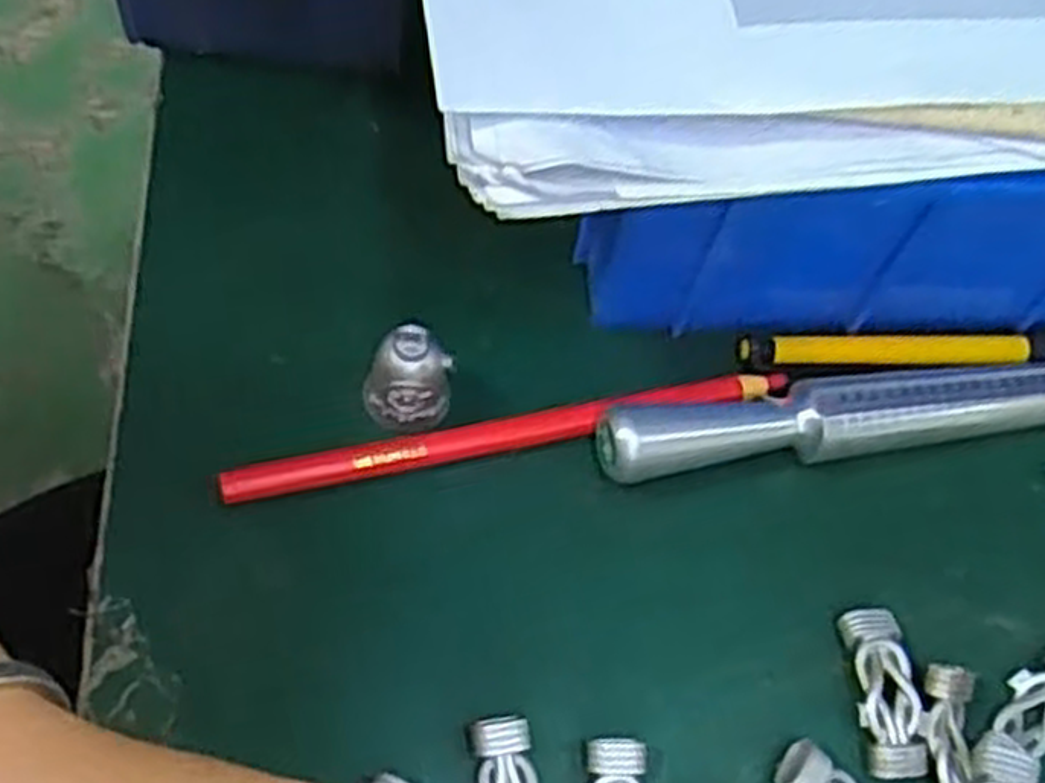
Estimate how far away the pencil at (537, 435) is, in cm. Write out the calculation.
Edges: (218, 489), (788, 380)
Real span parallel to the image plane ≈ 16.8 cm
Span in the image = √((788 − 218)² + (489 − 380)²) = 580 px
Focal length ≈ 1160 px
Depth = focal length × real span / span in the image = 1160 × 16.8 / 580 = 33.6 cm
